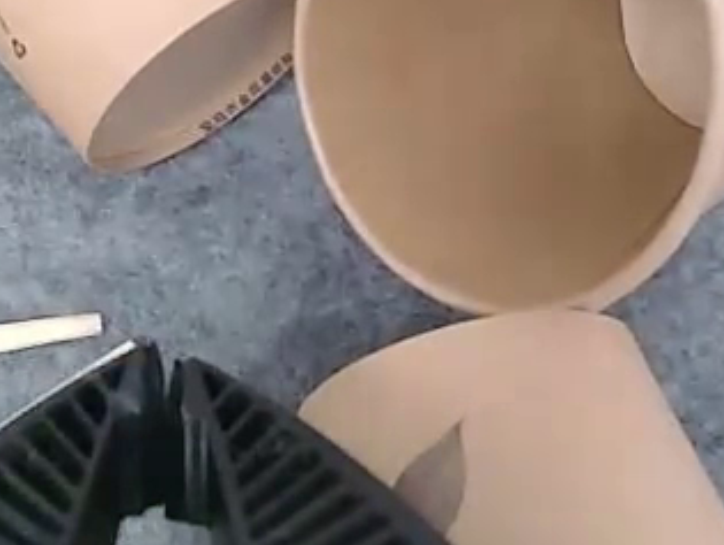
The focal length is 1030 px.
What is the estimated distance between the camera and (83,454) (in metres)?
0.113

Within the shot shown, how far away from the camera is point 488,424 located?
134 millimetres

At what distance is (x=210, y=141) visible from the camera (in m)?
0.206

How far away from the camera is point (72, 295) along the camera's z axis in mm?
191

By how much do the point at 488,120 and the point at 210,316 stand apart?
0.062 m

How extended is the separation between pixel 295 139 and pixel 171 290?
4.1 cm

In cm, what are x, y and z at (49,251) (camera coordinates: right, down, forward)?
(-6.0, -0.4, 19.3)

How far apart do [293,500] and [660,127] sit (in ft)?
0.441

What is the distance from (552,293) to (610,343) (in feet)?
0.039

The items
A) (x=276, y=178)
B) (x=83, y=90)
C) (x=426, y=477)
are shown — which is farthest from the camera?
(x=276, y=178)

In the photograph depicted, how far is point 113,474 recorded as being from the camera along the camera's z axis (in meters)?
0.115

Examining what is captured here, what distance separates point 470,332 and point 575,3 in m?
0.092

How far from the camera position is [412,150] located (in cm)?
17.7

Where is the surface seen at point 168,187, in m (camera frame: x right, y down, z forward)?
(-0.038, -0.017, 0.201)

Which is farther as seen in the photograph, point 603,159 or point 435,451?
point 603,159

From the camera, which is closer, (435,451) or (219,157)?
(435,451)

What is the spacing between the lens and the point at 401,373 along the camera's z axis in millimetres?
142

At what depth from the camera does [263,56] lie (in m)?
0.201

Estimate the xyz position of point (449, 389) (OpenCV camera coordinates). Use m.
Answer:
(0.011, 0.015, 0.138)

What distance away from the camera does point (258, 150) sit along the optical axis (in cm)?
20.7

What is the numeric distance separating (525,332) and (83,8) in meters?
0.083

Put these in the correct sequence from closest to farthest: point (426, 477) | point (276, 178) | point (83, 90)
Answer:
point (426, 477), point (83, 90), point (276, 178)

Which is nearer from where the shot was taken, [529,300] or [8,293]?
[529,300]
